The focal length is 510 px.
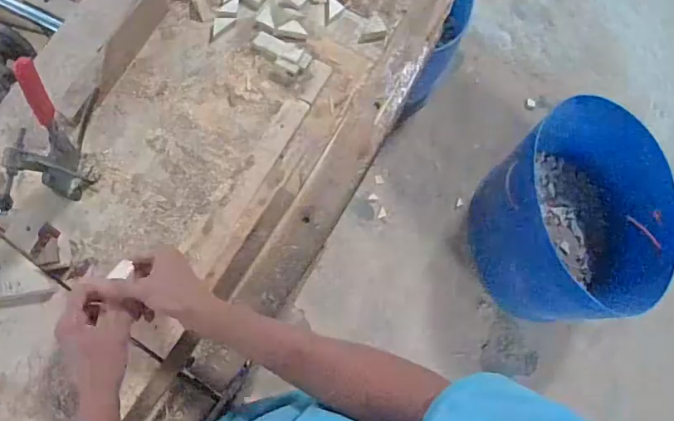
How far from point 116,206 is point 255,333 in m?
0.319

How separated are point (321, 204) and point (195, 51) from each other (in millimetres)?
314

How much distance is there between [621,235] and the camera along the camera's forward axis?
5.325 ft

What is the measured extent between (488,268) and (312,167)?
3.685 ft

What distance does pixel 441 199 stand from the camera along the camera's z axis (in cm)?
177.1

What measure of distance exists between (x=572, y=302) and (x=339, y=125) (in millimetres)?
1341

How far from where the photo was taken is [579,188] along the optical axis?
1.669m

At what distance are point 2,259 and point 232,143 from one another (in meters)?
0.386

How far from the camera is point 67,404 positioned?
60.1cm

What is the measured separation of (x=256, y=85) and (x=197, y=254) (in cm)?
27.2

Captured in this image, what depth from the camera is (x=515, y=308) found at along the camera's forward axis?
1647 mm

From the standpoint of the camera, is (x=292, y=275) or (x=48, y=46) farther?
(x=48, y=46)

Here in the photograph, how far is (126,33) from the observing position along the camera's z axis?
690 mm

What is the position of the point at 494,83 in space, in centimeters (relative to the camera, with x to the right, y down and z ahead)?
(66.9, -50.4, 199.2)

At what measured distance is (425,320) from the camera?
165.7 cm

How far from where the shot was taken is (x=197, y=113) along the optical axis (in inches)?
28.37

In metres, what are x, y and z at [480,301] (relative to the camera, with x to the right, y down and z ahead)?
(0.505, 0.303, 1.694)

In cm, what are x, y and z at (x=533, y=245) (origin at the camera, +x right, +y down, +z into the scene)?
(64.3, 10.9, 155.9)

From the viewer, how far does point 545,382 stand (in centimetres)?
165.5
